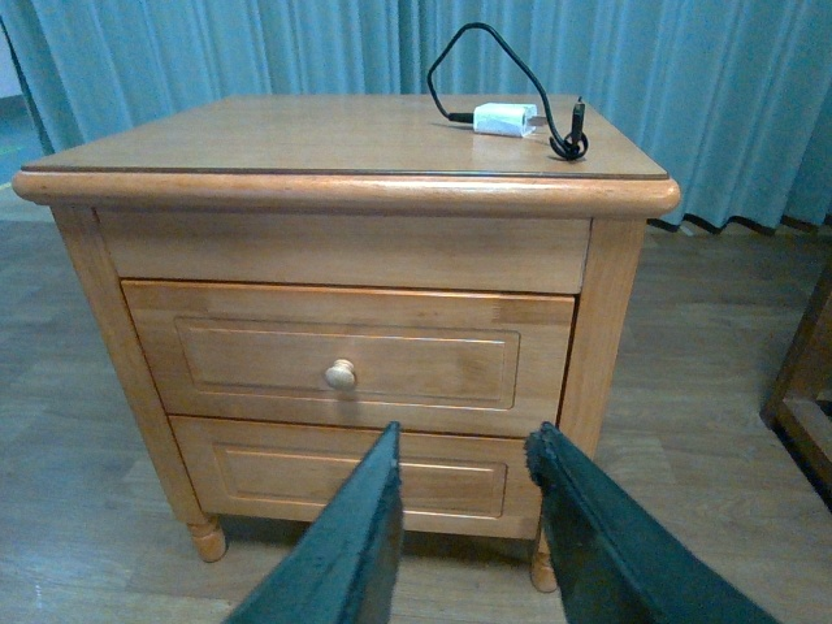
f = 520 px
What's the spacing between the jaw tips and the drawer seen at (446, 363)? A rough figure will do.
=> 0.33 m
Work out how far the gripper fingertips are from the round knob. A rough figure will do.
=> 0.33 m
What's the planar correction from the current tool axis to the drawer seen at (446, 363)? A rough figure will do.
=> 0.02 m right, 0.18 m down
